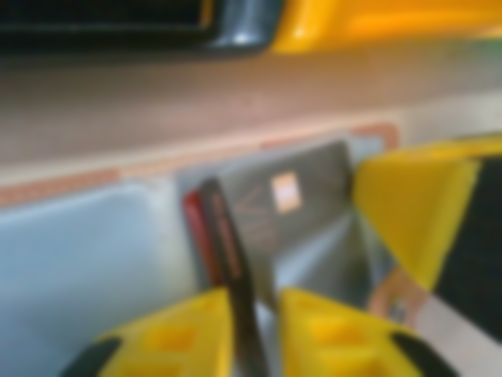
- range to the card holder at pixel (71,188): 0.077 metres
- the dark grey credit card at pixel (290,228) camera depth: 0.098 metres
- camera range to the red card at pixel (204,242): 0.089 metres
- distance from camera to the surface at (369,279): 0.115 metres
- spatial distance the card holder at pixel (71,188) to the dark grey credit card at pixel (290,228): 0.063 metres
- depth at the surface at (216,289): 0.089 metres
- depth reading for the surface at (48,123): 0.075 metres
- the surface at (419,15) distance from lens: 0.073 metres
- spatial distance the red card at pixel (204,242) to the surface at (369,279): 0.066 metres
